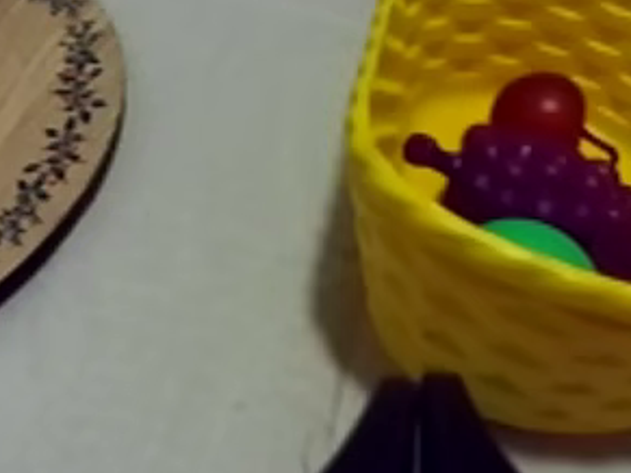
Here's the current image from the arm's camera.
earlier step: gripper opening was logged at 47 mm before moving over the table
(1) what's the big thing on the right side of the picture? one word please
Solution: basket
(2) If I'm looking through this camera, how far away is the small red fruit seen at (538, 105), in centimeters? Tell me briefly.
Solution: 37.1 centimetres.
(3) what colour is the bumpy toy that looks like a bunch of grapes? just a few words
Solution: dark purple
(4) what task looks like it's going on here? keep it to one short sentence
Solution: it looks like toy fruit is being moved between the container and the round wooden board.
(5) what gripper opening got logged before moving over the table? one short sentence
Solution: the gripper opening was logged at 47 mm.
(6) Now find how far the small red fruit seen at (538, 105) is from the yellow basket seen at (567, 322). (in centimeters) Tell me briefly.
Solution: Just about 16.6 centimetres.
